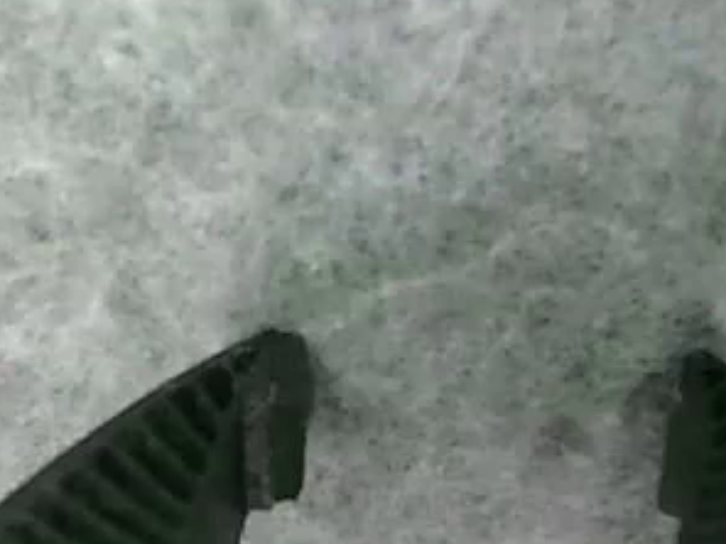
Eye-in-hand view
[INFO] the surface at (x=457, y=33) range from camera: 15 cm
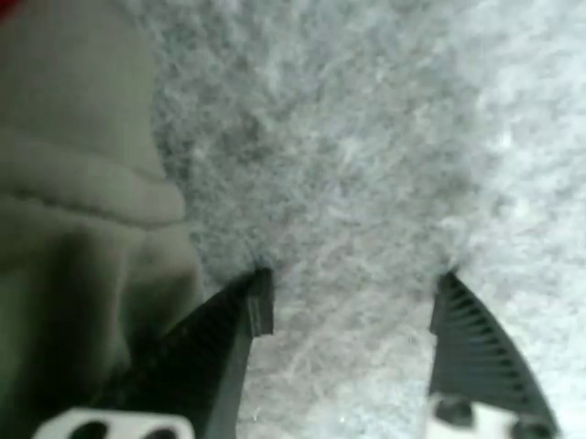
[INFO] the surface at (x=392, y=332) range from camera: 13 cm
